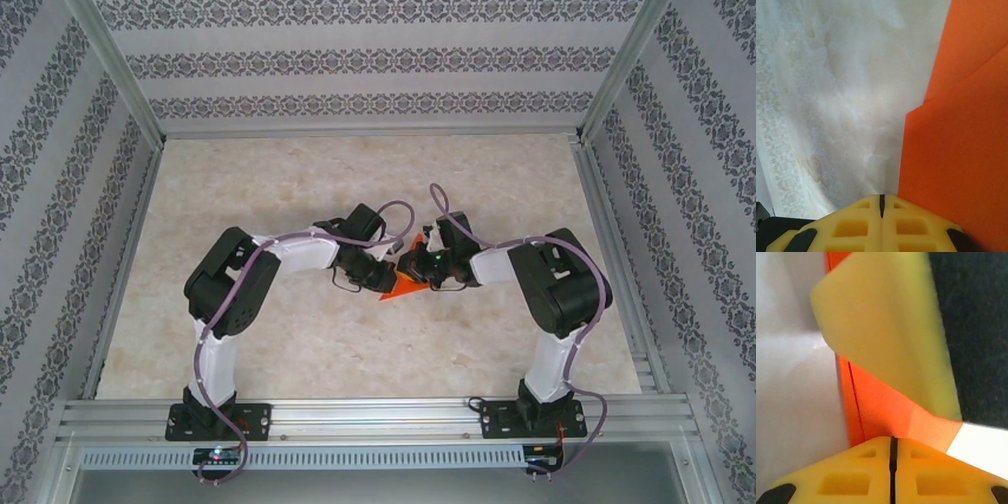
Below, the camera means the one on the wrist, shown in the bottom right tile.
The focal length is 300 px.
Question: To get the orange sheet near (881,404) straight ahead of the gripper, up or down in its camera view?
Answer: up

